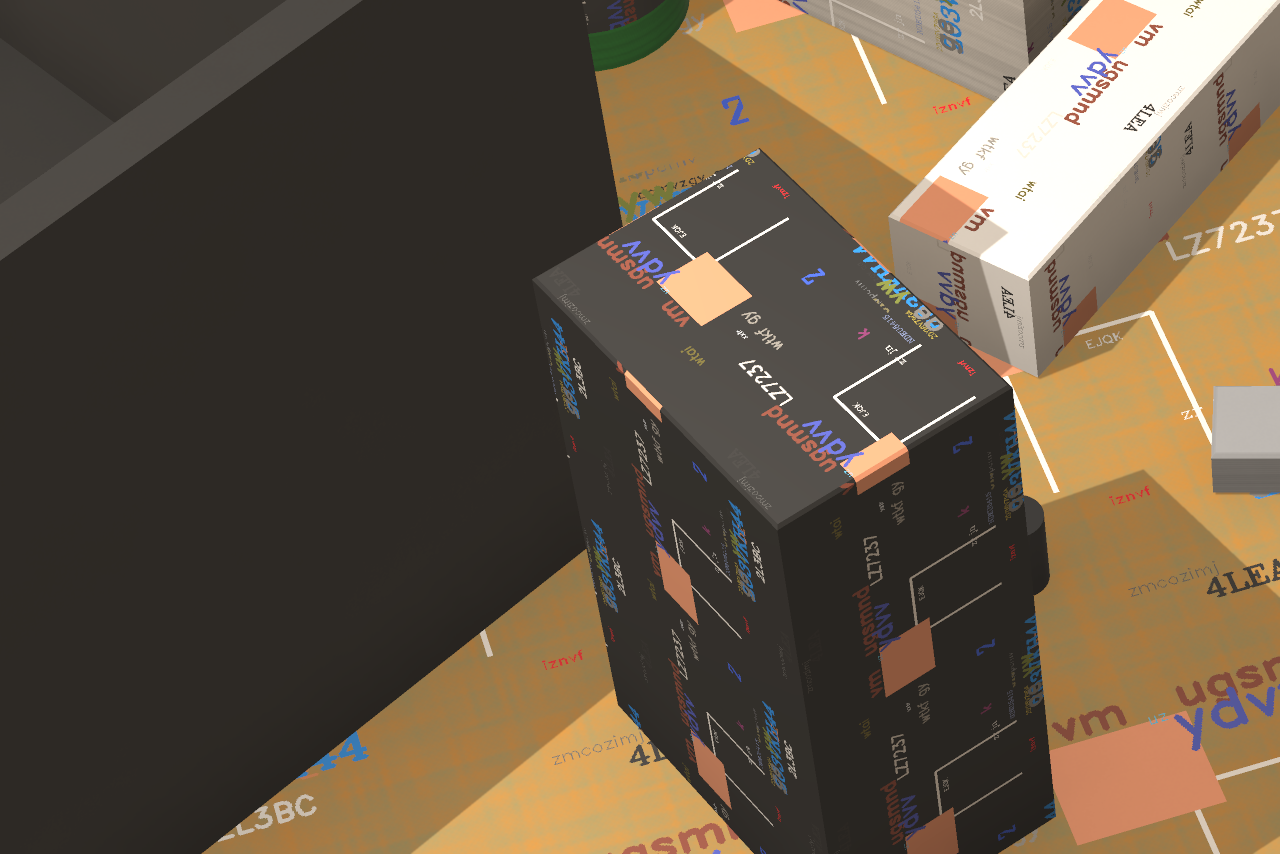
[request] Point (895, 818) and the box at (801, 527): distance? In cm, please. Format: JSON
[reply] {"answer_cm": 12}
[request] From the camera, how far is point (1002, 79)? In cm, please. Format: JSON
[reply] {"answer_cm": 140}
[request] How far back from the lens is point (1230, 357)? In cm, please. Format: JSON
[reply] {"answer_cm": 134}
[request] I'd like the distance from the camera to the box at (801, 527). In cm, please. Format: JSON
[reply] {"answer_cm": 111}
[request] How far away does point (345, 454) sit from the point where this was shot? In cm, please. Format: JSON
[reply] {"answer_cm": 123}
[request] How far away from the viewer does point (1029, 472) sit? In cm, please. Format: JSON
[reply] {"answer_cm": 132}
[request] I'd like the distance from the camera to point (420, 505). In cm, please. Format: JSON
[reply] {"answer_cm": 126}
